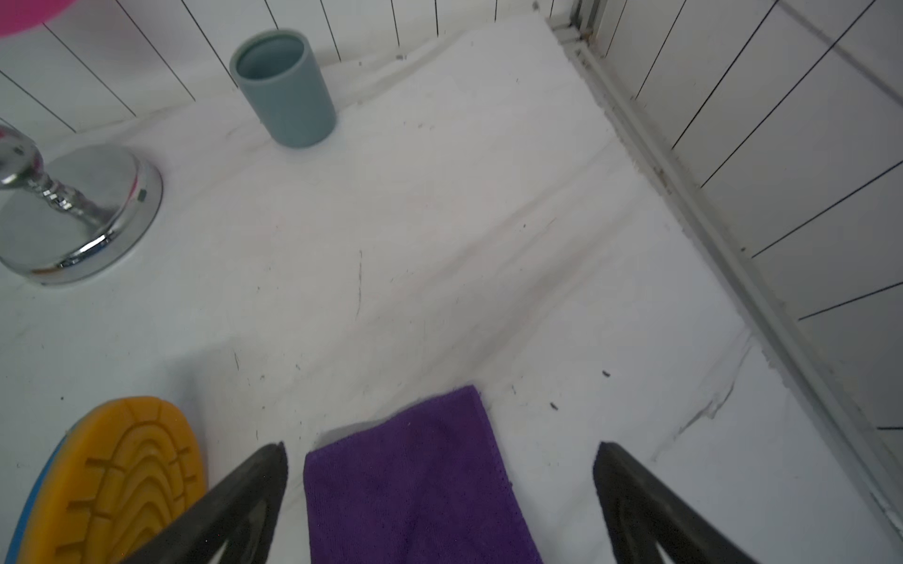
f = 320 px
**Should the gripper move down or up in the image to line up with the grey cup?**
up

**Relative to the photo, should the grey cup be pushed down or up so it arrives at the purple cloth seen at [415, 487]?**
down

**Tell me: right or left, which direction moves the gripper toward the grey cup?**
left

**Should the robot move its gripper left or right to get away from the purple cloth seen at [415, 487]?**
right

